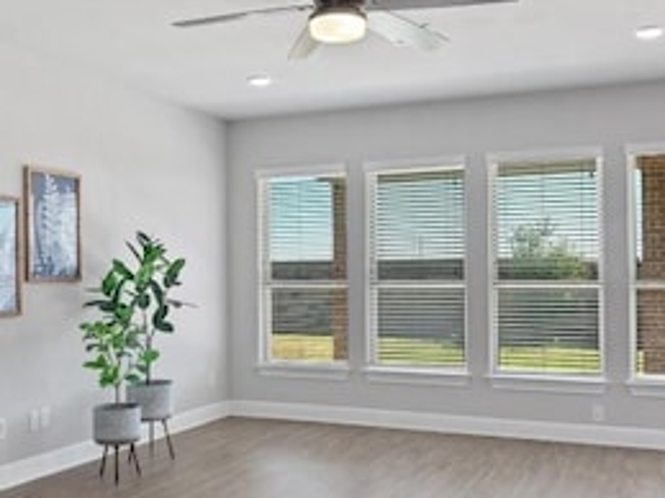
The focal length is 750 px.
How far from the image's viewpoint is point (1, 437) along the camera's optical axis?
472 centimetres

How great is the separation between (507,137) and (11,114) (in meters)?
3.82

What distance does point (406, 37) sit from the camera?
382 cm

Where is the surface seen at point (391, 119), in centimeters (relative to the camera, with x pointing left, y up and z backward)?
(-53, 114, -672)

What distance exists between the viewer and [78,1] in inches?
163

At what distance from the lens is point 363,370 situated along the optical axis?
672 centimetres

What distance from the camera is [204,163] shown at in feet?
22.8

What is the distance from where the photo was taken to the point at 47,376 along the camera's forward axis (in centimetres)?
509

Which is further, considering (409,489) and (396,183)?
(396,183)

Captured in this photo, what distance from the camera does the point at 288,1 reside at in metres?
4.17

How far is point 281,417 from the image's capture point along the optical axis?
6.93m

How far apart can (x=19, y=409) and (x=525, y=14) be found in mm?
3999

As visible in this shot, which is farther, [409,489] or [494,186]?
[494,186]

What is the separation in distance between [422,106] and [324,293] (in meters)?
1.90

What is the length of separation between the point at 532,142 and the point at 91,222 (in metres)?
3.57

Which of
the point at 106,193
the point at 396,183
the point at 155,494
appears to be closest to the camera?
the point at 155,494

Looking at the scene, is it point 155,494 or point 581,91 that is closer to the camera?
point 155,494

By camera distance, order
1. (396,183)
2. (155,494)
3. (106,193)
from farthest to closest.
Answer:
(396,183) > (106,193) > (155,494)

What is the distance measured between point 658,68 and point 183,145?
386cm

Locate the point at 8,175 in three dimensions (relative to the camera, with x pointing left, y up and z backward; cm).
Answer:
(209, 46, -485)

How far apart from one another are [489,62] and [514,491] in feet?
9.57

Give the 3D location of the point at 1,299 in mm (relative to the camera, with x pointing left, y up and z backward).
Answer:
(2103, -328, -4725)

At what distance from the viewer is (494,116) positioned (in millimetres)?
6371
